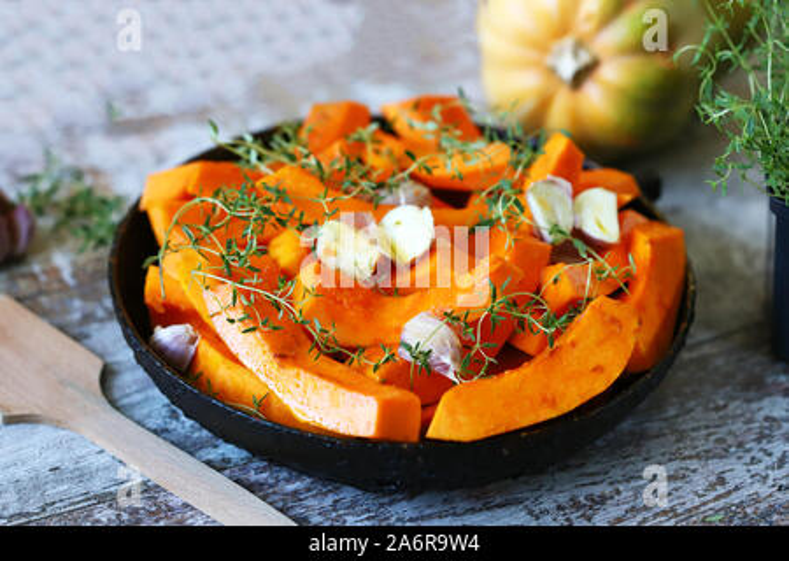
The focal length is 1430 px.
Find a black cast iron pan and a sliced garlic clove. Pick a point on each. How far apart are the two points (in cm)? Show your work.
Black cast iron pan: at (356, 449), depth: about 54.1 cm
Sliced garlic clove: at (432, 346), depth: about 55.7 cm
Difference in the image plane: about 4.8 cm
Depth difference = 55.7 - 54.1 = 1.6 cm
Total distance = sqrt(difference in the image plane^2 + depth difference^2) = sqrt(4.8^2 + 1.6^2) = 5.1 cm
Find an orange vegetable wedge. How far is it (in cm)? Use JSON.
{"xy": [391, 307], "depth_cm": 58.2}
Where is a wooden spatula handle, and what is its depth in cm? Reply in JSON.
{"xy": [172, 467], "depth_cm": 59.6}
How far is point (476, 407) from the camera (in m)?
0.544
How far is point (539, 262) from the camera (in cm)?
59.6
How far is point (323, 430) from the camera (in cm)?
55.3
